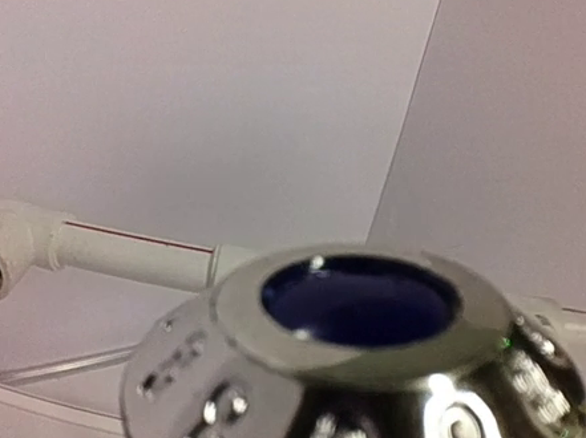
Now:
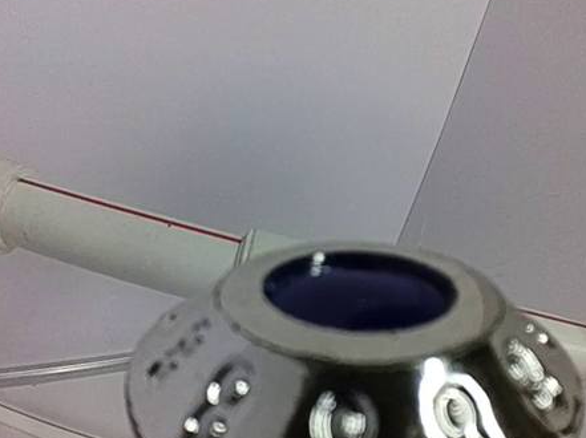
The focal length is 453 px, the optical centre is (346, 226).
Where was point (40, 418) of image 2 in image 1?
[66, 405]
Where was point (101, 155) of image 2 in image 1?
[103, 177]
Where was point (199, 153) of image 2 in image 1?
[186, 168]
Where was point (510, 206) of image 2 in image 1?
[467, 192]
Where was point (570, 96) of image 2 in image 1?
[514, 89]
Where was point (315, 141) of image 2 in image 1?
[286, 148]
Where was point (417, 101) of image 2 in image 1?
[377, 103]
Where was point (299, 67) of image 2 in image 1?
[266, 85]
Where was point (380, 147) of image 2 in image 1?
[346, 148]
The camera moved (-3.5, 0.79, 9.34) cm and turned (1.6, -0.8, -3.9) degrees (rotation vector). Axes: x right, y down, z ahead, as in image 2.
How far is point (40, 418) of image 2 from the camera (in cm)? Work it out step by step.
Same point in image 1: (66, 405)
Lens distortion: too large to triangulate
Estimated depth ≈ 41.7 cm
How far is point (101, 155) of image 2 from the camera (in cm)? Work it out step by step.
Same point in image 1: (103, 177)
Lens distortion: too large to triangulate
Estimated depth ≈ 45.9 cm
